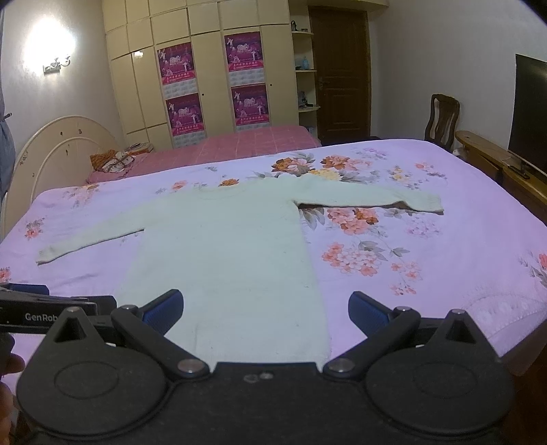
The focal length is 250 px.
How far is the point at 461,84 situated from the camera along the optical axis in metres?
1.460

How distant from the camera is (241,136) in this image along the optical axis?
213.9 centimetres

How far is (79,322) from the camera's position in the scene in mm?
68

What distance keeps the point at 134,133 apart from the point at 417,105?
3.285 m

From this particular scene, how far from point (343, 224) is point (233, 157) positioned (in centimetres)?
131.5

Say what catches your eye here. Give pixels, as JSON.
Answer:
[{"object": "dark TV screen", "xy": [529, 109]}]

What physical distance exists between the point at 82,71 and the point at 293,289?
2681 millimetres

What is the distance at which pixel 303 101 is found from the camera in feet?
9.739

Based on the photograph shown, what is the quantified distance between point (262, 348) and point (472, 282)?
373 millimetres

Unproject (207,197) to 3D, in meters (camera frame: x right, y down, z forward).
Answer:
(-0.163, -0.097, 0.679)

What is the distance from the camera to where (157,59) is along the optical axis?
2.132 meters

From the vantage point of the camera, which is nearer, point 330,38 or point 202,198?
point 202,198

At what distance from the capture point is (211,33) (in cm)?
205.8

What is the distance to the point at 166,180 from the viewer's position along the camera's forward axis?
817 millimetres

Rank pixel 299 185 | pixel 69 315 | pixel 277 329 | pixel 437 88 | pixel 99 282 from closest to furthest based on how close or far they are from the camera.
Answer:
pixel 69 315 → pixel 277 329 → pixel 99 282 → pixel 299 185 → pixel 437 88

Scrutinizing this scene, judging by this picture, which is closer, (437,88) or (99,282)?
(99,282)

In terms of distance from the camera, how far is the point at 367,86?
2936mm

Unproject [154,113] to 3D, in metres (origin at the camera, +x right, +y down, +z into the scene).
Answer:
(-1.293, -1.371, 2.488)
